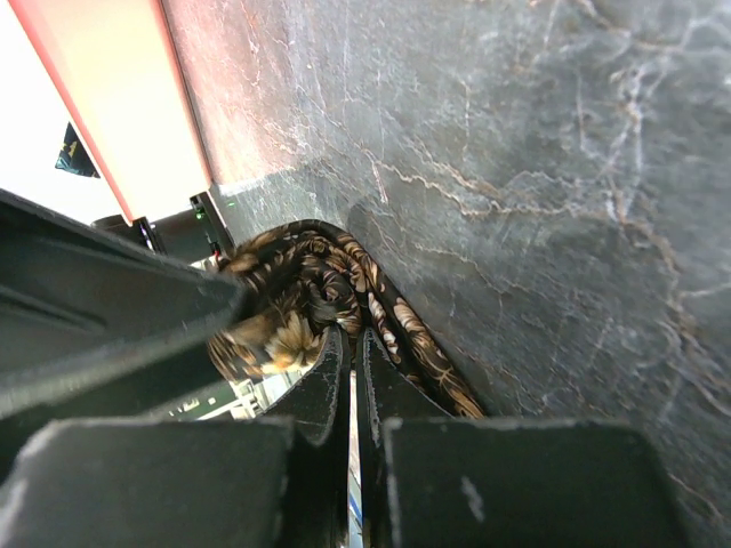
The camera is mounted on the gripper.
Let me check the distance from the spot at (193, 66) to the spot at (435, 399).
1) 0.461 meters
2) 0.268 meters
2
i need the depth for the spot at (522, 107)
1) 0.096 meters
2) 0.061 meters
2
closest to cam between the spot at (511, 233) and the spot at (219, 307)?
1) the spot at (511, 233)
2) the spot at (219, 307)
1
is the camera less than 0.45 meters away from the spot at (193, 66)
1) Yes
2) No
1
Depth reading at the spot at (435, 399)?
1) 0.060 meters
2) 0.112 meters
2
